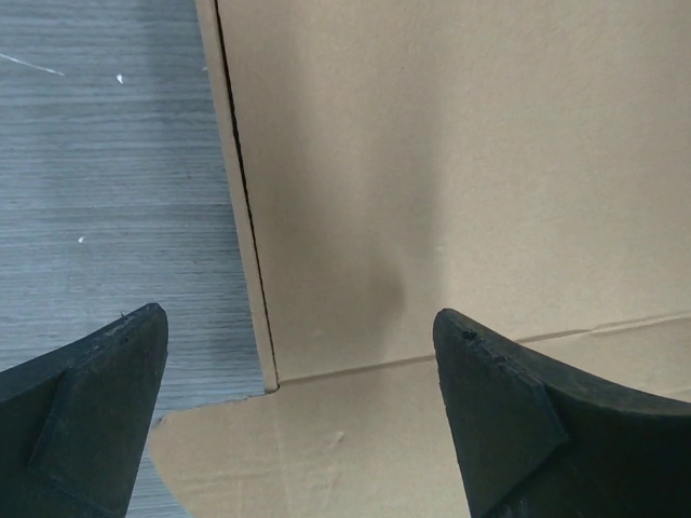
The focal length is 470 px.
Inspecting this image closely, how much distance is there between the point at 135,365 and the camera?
11.6 cm

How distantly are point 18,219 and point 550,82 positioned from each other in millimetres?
220

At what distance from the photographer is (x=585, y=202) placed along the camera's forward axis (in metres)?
0.175

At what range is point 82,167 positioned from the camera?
19.5cm

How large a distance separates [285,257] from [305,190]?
0.077ft

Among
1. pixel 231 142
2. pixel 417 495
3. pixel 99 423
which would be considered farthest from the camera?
pixel 417 495

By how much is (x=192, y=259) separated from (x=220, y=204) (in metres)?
0.029

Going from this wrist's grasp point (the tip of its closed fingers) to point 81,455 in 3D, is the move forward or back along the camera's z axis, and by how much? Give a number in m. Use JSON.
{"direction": "back", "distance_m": 0.062}

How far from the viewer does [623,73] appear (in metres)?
0.167

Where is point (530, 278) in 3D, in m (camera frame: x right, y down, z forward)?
(0.068, 0.007, 0.178)

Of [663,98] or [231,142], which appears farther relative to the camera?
[663,98]

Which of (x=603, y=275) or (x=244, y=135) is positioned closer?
(x=244, y=135)

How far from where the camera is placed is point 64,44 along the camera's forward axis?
7.24 inches

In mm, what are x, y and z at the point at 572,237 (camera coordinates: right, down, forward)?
(83, -8, 178)

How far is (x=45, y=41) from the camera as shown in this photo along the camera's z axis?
182 mm

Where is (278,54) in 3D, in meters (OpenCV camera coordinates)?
(-0.021, -0.064, 0.144)

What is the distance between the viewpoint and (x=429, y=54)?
0.153 meters

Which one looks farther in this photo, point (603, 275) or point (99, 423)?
point (603, 275)

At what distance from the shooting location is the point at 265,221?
0.154 meters

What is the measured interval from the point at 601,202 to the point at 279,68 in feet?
0.408

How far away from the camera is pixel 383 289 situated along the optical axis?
0.168m

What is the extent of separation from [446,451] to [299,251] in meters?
0.090

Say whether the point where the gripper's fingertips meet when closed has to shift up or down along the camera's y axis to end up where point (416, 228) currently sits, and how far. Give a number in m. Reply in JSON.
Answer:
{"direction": "up", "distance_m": 0.029}

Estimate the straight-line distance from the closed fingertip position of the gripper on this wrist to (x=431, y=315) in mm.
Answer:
52

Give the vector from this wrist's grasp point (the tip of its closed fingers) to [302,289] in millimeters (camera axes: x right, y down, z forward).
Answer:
(0, -8, 13)

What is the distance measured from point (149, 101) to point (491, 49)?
13.8cm

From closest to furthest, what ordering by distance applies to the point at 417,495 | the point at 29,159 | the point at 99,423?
the point at 99,423 → the point at 417,495 → the point at 29,159
